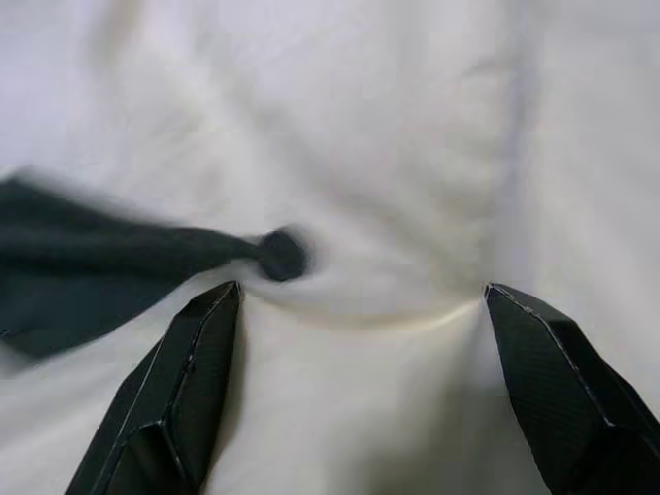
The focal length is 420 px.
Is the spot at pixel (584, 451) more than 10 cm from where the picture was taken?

no

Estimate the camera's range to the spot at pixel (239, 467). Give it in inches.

3.4 in

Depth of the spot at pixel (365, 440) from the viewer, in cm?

9.2 cm

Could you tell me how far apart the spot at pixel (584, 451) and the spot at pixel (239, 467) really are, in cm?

6.6 cm

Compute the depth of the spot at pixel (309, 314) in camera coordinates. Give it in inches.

4.2 in

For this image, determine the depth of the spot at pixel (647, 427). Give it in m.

0.064 m

